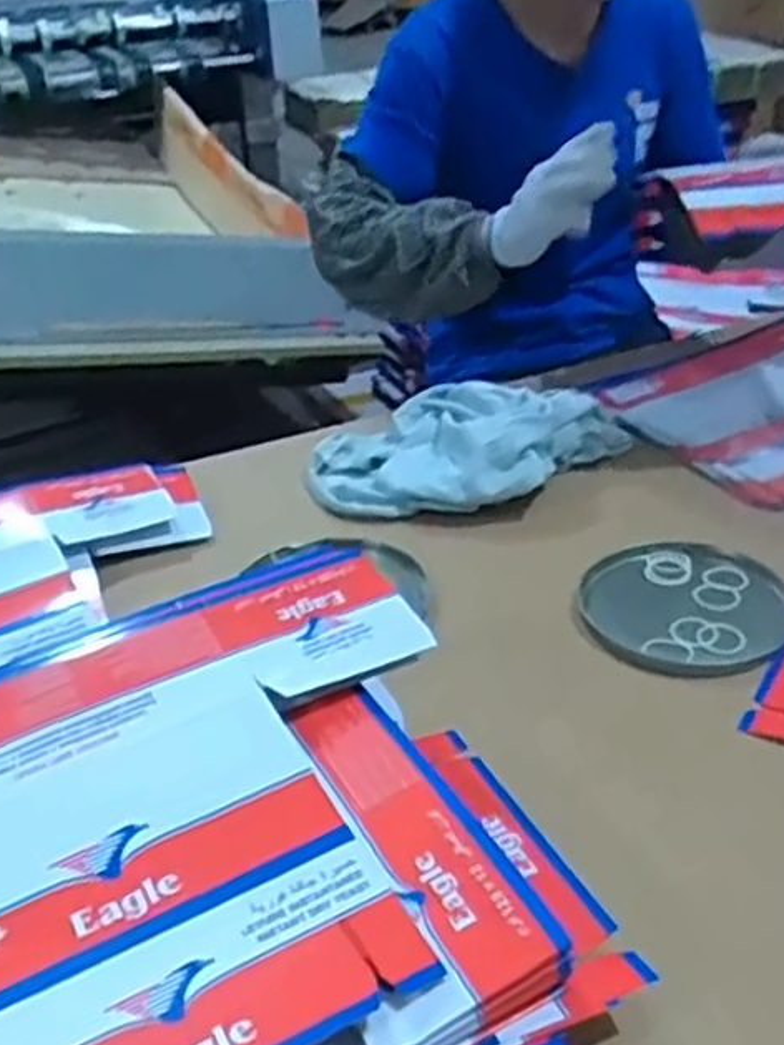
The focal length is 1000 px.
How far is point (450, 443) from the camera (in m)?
0.95
